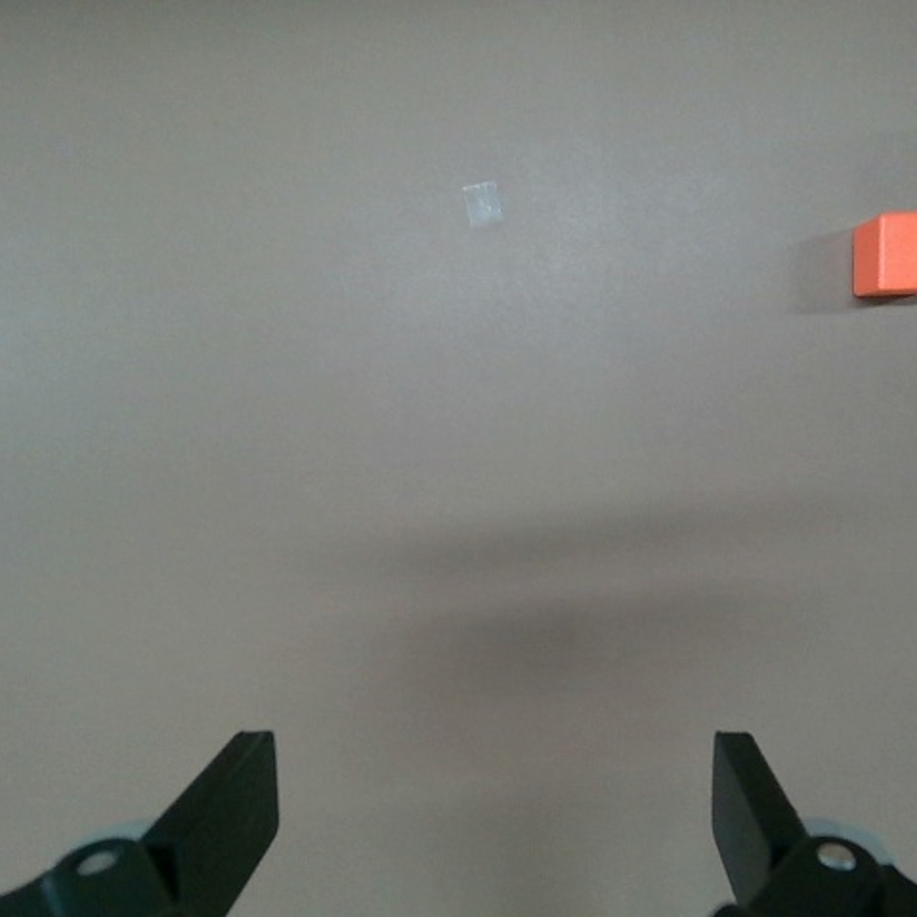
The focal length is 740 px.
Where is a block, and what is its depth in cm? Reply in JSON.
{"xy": [902, 249], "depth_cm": 48.3}
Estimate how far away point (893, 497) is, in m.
0.547
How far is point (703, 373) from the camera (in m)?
0.540
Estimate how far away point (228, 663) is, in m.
0.585
